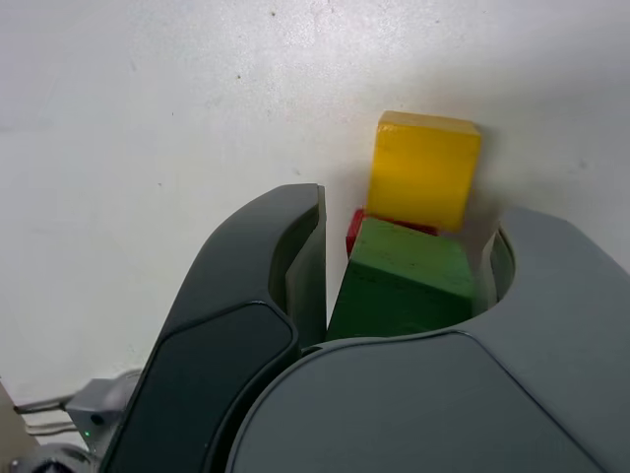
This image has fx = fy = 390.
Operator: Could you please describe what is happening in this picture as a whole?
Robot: A dark grey gripper reaches over a pale surface, with a green block between its two jaws. A yellow block sits just beyond the green one, and part of a red object shows between them. Some metallic equipment and cables can be seen in the bottom left corner.
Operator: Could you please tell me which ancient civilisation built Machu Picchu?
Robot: Machu Picchu was built by the Inca civilisation.
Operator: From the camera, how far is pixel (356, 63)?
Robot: Maybe 0.172 m.
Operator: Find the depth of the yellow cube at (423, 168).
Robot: That's 0.148 m.
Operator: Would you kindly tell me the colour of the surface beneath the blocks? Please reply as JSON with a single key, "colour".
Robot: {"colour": "white"}
